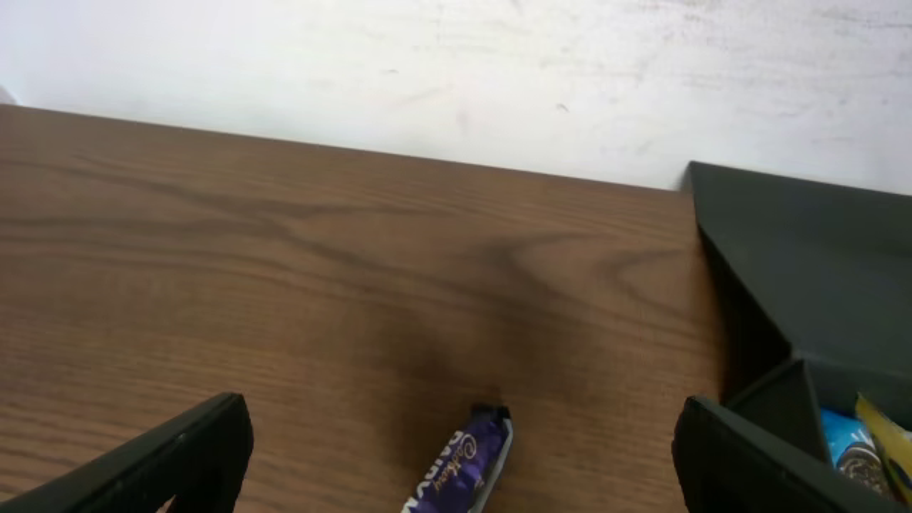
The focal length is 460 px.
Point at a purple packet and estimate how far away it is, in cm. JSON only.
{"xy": [453, 489], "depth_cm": 24.0}
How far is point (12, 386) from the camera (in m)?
0.290
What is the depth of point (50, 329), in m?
0.314
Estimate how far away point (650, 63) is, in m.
0.367
